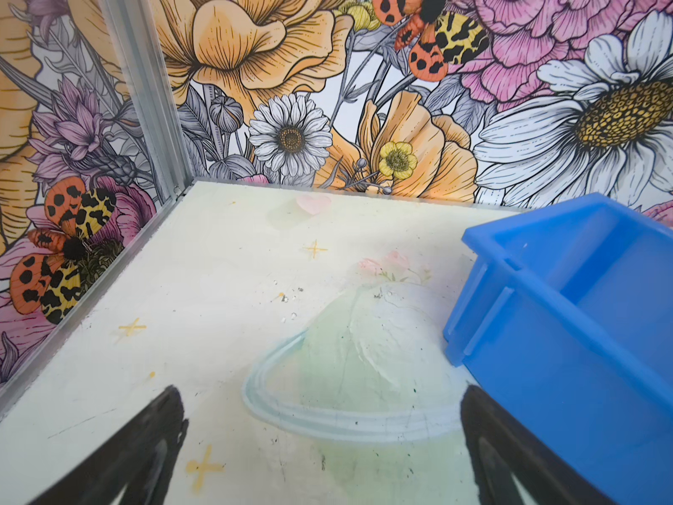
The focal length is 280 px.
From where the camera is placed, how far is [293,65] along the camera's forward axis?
14.60 inches

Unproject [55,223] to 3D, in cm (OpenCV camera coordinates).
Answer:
(-29.2, -2.8, 28.1)

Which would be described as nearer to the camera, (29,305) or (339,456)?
(339,456)

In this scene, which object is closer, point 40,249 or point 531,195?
point 40,249

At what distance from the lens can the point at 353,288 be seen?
0.306m

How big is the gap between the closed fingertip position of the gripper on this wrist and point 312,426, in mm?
135

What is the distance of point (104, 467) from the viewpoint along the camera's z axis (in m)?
0.062

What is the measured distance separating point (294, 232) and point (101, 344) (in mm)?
218

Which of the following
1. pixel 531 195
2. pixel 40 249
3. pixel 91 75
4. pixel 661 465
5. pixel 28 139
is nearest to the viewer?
pixel 661 465

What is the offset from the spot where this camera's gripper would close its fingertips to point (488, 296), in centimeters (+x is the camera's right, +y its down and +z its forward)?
(10.7, -2.0, 10.1)

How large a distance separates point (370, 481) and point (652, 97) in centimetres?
52.2

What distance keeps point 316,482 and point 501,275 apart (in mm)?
172

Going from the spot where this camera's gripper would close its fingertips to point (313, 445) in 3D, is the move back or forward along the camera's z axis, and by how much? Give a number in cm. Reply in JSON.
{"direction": "forward", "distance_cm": 10.6}

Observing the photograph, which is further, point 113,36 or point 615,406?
point 113,36

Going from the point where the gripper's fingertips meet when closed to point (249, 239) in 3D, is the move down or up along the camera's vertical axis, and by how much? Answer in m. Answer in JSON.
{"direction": "up", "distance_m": 0.064}

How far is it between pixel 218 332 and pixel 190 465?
95mm

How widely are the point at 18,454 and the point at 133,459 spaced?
21.0 cm

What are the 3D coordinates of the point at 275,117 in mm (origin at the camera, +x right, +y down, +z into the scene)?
(-92, -189, 415)

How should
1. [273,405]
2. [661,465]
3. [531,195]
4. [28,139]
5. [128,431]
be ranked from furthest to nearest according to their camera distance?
[531,195] > [28,139] > [273,405] > [661,465] > [128,431]

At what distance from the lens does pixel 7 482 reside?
0.172 metres

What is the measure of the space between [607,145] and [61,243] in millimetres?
693

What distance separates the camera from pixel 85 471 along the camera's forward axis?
0.061 m

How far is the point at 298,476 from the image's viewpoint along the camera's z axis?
0.620ft

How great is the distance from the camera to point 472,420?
94 millimetres

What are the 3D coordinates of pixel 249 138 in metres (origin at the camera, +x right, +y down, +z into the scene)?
(-0.138, -0.169, 0.437)

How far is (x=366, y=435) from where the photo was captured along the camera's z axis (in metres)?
0.209

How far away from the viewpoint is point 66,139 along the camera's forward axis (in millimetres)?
282
